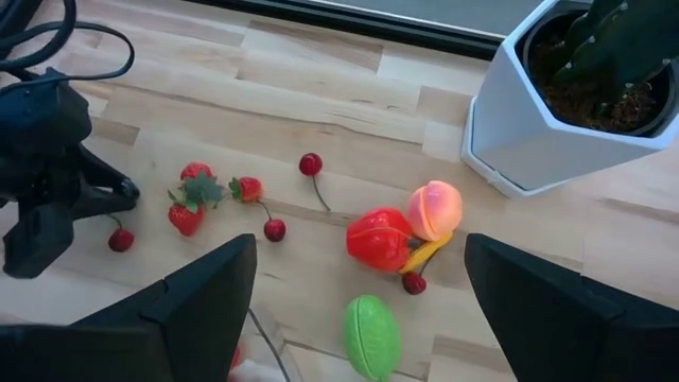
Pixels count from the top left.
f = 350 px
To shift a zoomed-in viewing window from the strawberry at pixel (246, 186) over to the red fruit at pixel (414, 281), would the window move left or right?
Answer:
right
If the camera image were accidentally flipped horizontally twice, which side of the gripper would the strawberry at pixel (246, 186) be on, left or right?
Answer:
left
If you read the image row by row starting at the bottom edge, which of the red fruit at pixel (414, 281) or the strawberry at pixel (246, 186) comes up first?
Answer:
the red fruit
